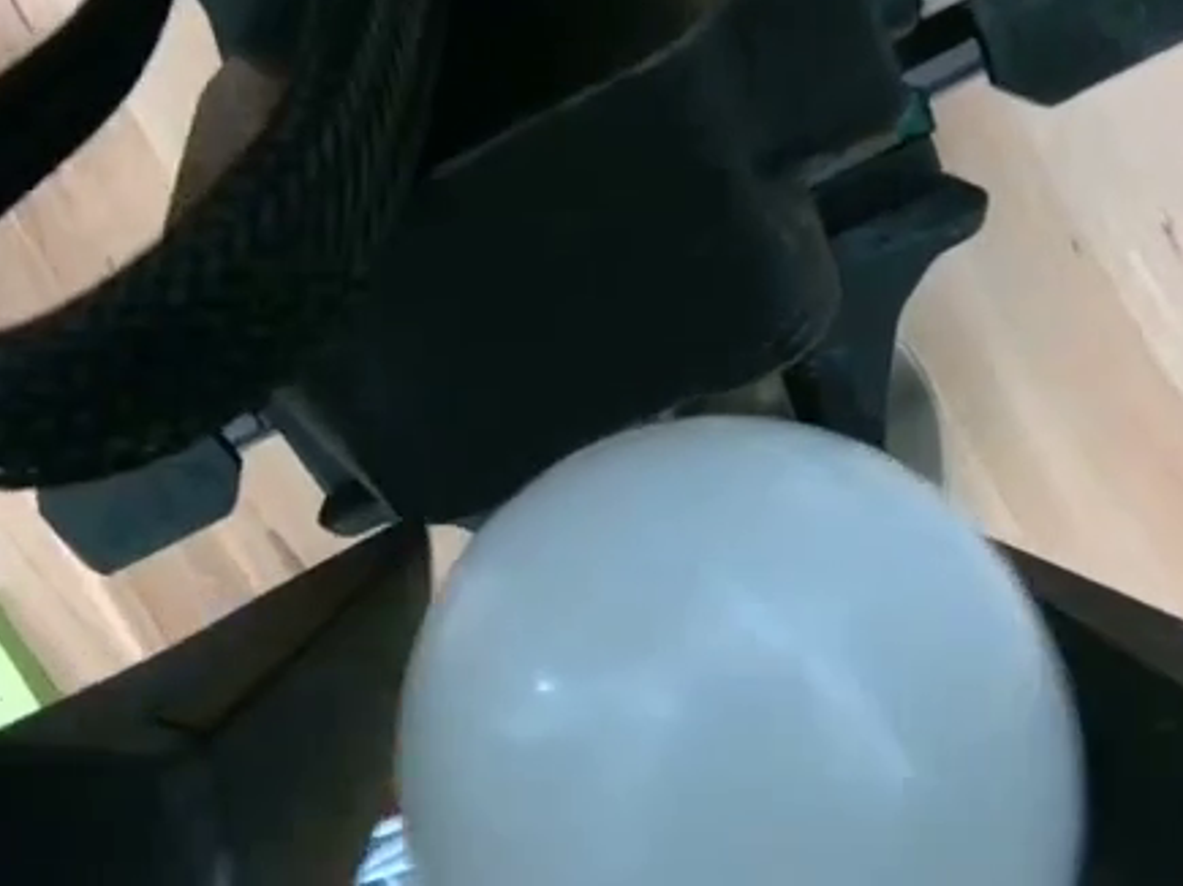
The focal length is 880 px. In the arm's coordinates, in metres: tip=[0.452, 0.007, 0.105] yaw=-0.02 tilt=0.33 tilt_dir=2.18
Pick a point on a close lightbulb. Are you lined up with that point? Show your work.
Close lightbulb: at (735, 656)
Where the gripper would land: (690, 552)
Error right in the picture ≈ 0.008 m
Error up in the picture ≈ 0.002 m
Picture right, in the arm's axes = (cos(yaw), sin(yaw)) = (cos(-0.02), sin(-0.02)) = (1.000, -0.020)
Picture up, in the arm's axes = (-sin(yaw), cos(yaw)) = (0.020, 1.000)
Move = error right × picture right + error up × picture up = 0.008 × (1.000, -0.020) + 0.002 × (0.020, 1.000) = (0.008, 0.002) m
New position = tip + move = (0.452, 0.007) + (0.008, 0.002) = (0.460, 0.009) m
Distance to move = √(0.008² + 0.002²) = 0.008 m
Lined up (within 0.02 m)? 0.008 < 0.02, so yes
